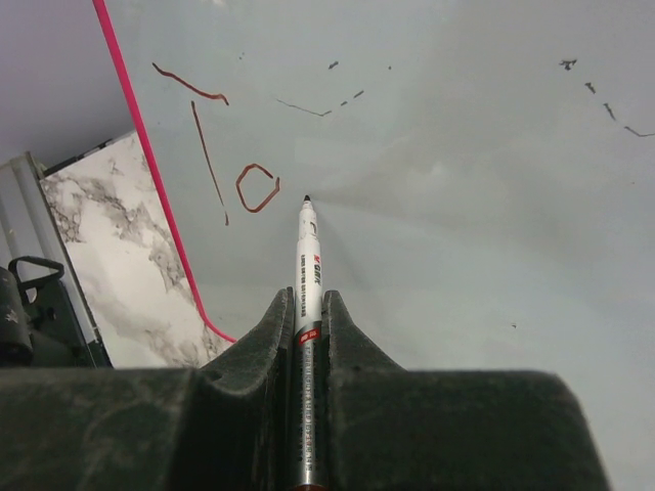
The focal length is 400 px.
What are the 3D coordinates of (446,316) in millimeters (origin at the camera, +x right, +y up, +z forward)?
(62, -36, 214)

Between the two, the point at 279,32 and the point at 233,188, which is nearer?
the point at 279,32

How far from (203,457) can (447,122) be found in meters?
0.139

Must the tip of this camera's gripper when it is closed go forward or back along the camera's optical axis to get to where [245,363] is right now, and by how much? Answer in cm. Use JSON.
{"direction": "back", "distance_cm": 6.7}

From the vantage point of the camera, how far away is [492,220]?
6.55 inches

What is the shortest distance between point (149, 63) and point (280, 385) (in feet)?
0.569

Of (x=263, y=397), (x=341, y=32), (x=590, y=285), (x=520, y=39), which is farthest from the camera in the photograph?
(x=590, y=285)

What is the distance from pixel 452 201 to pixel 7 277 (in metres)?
0.305

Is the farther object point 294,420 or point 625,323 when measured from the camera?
point 625,323

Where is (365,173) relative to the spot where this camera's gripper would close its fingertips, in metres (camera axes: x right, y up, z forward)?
(0.021, 0.053, 0.029)

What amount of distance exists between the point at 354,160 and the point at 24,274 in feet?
1.207

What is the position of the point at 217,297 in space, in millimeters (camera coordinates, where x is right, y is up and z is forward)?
(-85, -37, 301)

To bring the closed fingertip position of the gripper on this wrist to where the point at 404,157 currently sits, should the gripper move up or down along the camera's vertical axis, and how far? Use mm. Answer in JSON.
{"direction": "up", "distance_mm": 57}

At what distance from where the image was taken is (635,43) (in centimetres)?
11.2

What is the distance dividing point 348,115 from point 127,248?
333 millimetres

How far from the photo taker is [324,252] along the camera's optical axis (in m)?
0.220

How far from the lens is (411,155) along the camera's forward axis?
0.163 m

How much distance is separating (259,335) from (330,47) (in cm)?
11.0

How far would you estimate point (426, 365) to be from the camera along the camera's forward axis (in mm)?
248

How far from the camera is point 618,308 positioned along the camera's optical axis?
6.58 inches

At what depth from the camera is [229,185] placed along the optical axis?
21.9 centimetres

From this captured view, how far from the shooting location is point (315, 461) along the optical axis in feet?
0.287

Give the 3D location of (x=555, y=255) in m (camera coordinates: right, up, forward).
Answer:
(0.092, -0.003, 0.164)

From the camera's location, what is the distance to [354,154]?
17.4 centimetres

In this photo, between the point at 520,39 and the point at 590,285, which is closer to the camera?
the point at 520,39

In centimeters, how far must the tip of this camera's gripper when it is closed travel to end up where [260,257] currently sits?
10.7

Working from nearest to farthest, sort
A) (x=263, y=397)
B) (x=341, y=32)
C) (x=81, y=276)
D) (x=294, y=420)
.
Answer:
(x=263, y=397) → (x=294, y=420) → (x=341, y=32) → (x=81, y=276)
